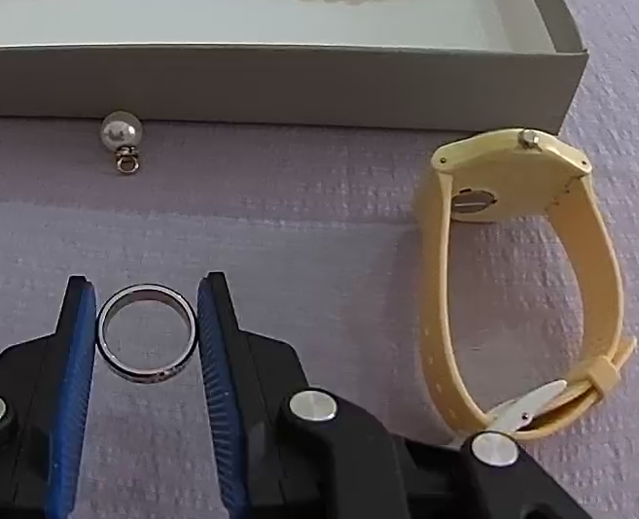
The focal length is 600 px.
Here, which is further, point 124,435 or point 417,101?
point 417,101

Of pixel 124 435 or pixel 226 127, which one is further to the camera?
pixel 226 127

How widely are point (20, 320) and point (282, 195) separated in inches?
3.29

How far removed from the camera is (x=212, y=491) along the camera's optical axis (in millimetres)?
134

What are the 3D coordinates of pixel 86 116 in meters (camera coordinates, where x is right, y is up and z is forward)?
(-0.077, 0.047, 0.183)

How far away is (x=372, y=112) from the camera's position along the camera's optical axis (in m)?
0.181

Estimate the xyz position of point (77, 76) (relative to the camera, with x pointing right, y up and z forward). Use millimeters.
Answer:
(-73, 56, 166)

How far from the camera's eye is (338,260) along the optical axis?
0.167 metres

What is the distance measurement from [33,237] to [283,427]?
0.119 meters

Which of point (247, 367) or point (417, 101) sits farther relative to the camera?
point (417, 101)

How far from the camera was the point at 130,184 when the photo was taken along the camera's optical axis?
176 millimetres

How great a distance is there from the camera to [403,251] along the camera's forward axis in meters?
0.170

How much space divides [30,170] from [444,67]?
0.438ft

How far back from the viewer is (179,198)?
0.571ft

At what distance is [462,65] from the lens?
0.537ft

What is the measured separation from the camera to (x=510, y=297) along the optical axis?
16.4 centimetres

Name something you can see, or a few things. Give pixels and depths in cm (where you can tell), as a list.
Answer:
- yellow watch (519, 281): 16.7 cm
- silver ring (147, 331)

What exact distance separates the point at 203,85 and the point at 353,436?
0.414ft
